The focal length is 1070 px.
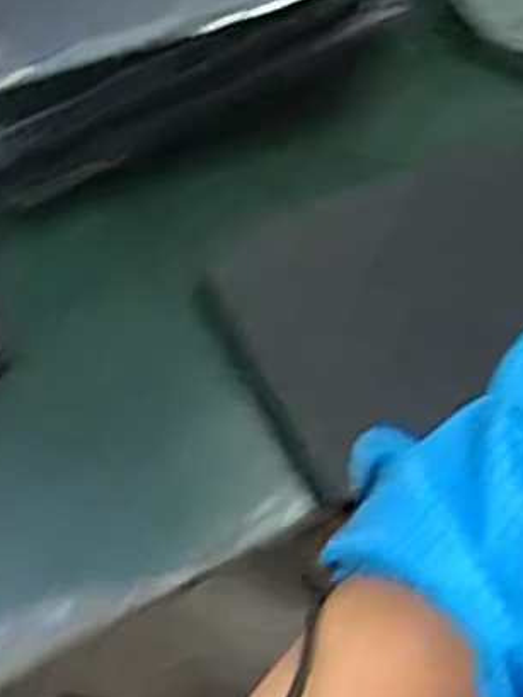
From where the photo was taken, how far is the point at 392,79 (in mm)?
610

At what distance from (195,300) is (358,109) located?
0.148 meters

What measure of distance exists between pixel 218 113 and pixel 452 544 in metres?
0.297

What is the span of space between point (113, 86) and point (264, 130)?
3.97 inches

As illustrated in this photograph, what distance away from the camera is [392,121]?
0.624 metres

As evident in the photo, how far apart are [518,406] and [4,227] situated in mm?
312

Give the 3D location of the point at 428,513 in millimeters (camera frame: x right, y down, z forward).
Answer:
(59, 59, 383)

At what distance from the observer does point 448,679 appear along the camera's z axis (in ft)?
1.284

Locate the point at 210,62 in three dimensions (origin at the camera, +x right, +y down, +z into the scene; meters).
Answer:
(-0.026, -0.140, 0.542)

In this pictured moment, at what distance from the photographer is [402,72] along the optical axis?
610mm

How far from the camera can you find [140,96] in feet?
1.795

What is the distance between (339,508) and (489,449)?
13.8 cm

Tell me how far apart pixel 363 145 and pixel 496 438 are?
28.3 cm

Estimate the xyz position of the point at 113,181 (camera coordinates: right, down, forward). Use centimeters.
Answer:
(-8.1, -9.0, 59.1)

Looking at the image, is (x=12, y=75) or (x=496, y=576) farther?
(x=12, y=75)

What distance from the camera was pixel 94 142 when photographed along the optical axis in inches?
22.23

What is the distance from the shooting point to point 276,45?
55.6cm

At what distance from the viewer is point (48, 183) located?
1.883 ft

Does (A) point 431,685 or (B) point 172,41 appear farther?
(B) point 172,41

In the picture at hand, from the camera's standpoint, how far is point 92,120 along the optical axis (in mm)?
549

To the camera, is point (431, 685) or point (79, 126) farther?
point (79, 126)
